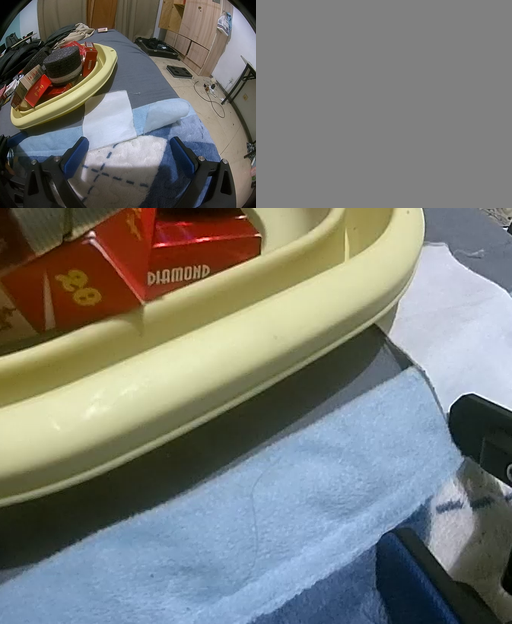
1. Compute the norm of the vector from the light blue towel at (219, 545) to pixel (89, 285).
6.6cm
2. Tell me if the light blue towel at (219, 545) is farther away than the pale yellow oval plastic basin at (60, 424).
Yep
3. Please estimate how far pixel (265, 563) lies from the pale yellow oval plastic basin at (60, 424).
5.9cm
